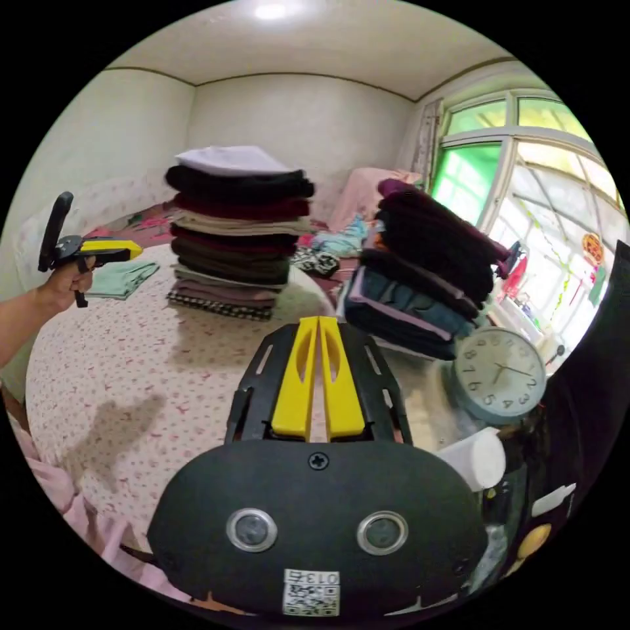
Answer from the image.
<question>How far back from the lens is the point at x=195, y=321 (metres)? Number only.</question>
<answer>0.464</answer>
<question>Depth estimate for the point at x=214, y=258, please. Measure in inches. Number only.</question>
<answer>16.2</answer>
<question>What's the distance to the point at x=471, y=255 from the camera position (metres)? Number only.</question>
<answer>0.293</answer>
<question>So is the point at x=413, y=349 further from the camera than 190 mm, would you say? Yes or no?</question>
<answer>Yes.</answer>
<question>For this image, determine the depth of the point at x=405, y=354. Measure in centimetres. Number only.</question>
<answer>51.8</answer>
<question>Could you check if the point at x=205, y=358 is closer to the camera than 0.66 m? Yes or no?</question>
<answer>Yes.</answer>
